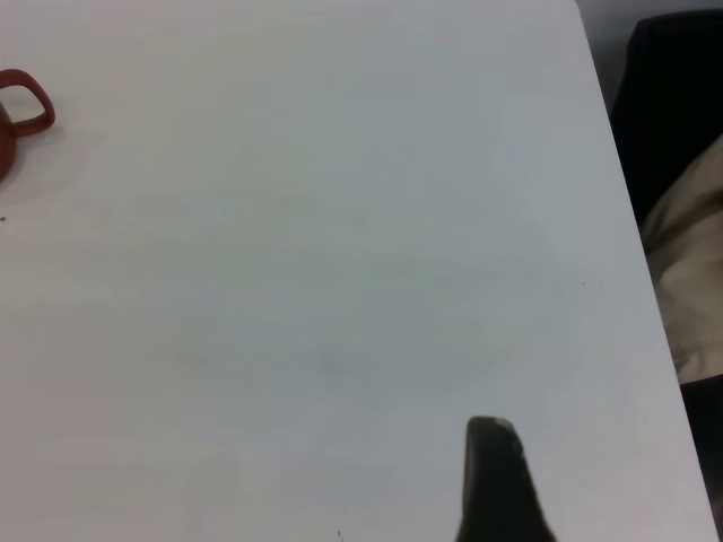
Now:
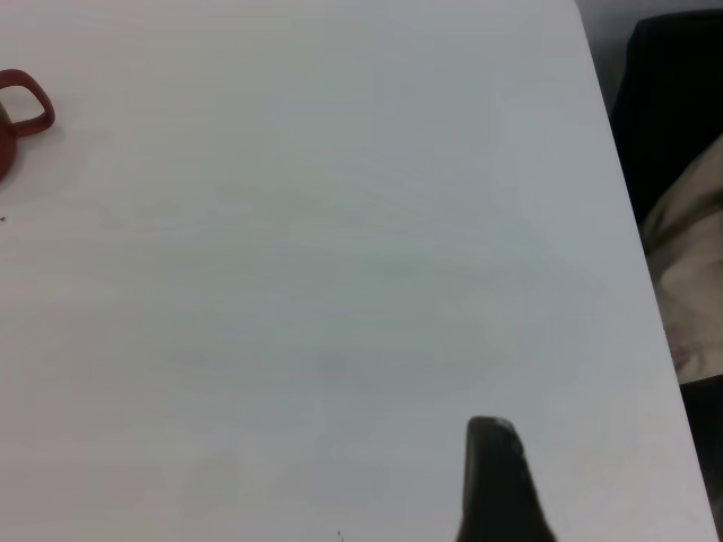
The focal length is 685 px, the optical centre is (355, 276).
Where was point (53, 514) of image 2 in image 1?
[53, 513]
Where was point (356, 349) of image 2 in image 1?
[355, 348]
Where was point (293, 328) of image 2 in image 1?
[292, 327]
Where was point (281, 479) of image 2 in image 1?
[281, 478]
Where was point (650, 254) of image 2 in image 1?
[650, 254]
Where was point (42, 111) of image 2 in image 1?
[42, 110]
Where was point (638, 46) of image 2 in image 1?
[639, 46]
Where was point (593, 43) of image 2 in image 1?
[594, 44]
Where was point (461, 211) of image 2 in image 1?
[461, 211]
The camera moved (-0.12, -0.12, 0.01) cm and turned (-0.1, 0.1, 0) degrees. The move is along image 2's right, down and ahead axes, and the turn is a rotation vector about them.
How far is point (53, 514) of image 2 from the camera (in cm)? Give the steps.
In image 1: (53, 513)
Lens distortion: small
With the camera's turn undone = (53, 513) rotated by (0.1, -0.1, 0) degrees = (52, 512)
Parallax in y = 512 - 514 = -2 px, too small to triangulate
Depth by eye: about 41.3 cm
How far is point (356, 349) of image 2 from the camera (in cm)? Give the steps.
In image 1: (355, 348)
Lens distortion: small
With the camera's turn undone = (355, 348) rotated by (0.1, -0.1, 0) degrees = (354, 347)
Parallax in x = 354 - 356 = -2 px, too small to triangulate
Depth by eye: about 48.2 cm
